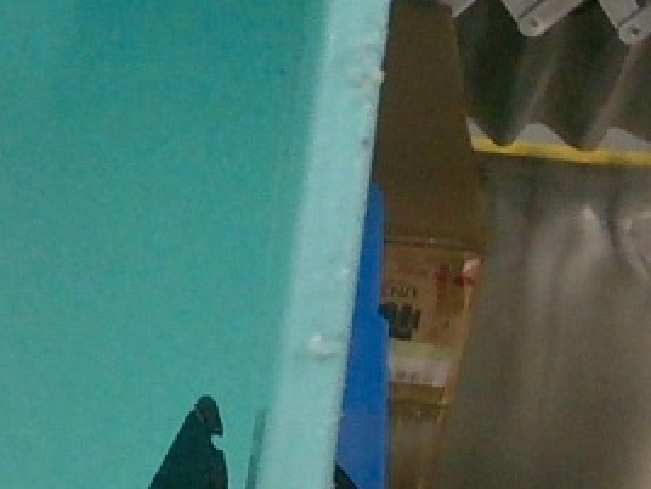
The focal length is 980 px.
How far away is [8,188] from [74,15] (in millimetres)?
34

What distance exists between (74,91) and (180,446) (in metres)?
0.099

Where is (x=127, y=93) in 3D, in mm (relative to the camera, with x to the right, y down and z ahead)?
(-35, -27, 169)

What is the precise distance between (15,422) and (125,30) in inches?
2.81

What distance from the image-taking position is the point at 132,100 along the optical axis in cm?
16.9

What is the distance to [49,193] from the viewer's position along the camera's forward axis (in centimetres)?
16.6

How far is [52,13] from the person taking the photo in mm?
173

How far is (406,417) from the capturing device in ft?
3.048

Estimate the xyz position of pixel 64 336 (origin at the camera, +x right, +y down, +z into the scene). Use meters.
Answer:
(-0.043, 0.015, 0.157)

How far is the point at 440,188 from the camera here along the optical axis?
0.897 meters

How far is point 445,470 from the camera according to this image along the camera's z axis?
89.5cm

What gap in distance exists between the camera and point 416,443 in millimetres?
910

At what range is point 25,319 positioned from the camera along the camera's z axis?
0.520 feet

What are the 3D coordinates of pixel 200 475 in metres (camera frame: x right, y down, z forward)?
(-0.011, 0.020, 0.085)

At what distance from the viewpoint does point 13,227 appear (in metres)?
0.164
